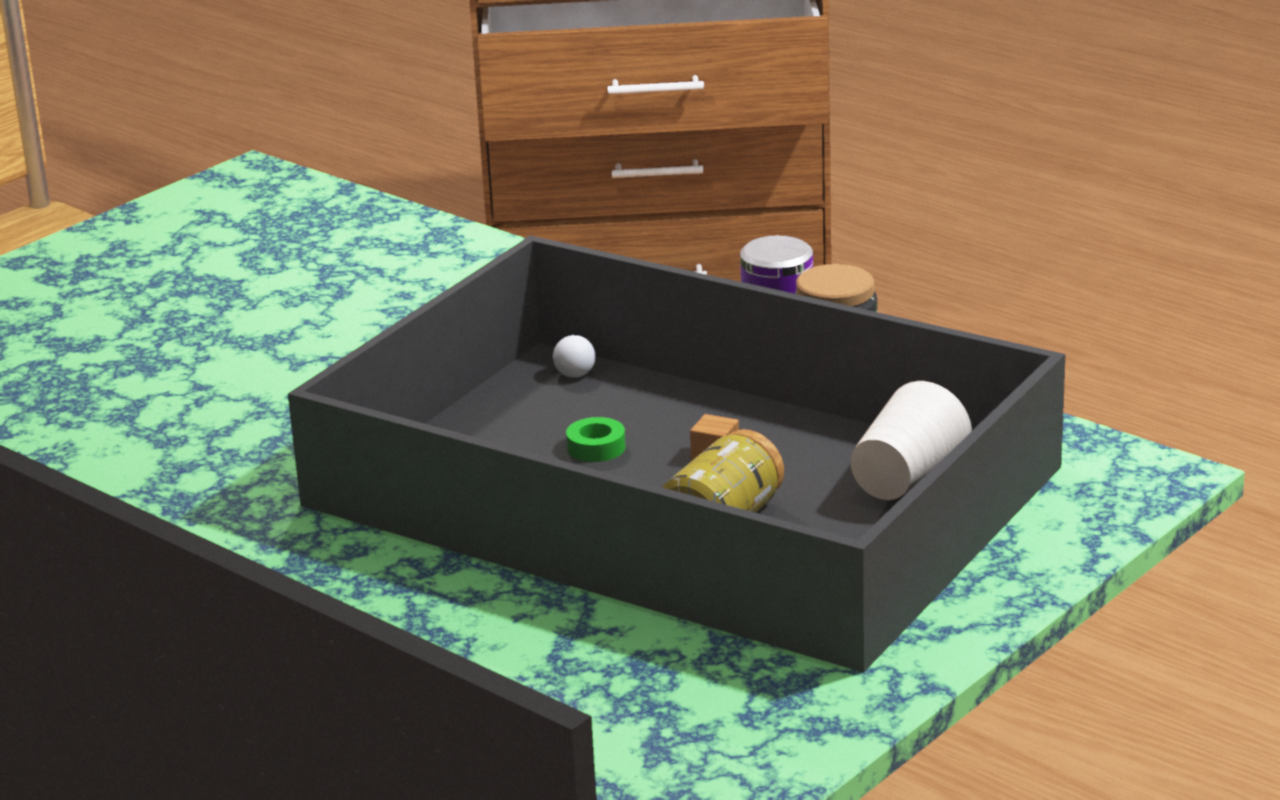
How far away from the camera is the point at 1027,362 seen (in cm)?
249.2

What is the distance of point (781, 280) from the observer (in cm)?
271.5

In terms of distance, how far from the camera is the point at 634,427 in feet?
8.64

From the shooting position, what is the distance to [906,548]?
88.89 inches

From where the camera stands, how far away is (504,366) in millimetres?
2764

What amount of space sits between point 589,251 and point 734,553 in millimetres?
562

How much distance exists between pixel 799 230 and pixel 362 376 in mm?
1501

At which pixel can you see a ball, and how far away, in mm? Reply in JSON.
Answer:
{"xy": [574, 356], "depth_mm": 2710}

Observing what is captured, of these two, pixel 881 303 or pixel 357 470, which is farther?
pixel 881 303

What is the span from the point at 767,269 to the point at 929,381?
0.24 metres

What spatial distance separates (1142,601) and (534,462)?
1.47 metres

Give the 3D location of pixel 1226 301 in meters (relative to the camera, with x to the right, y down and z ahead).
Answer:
(0.959, -0.161, 4.375)

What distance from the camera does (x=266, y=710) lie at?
2.03 m

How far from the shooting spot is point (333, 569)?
7.951 feet

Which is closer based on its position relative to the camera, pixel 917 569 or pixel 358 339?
pixel 917 569

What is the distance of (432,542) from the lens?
245.3 centimetres

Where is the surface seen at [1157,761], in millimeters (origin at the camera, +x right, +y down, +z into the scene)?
(629, 439, 3252)
